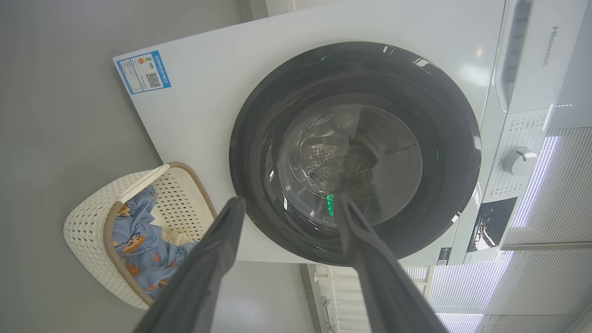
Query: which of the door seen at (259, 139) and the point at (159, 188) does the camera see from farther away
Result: The point at (159, 188)
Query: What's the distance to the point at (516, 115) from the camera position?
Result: 38.7 cm
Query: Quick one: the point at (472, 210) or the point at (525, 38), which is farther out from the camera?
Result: The point at (472, 210)
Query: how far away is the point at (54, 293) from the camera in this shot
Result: 34.7 cm
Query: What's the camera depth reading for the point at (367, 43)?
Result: 33.9 cm
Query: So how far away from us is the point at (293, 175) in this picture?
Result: 55.2 cm
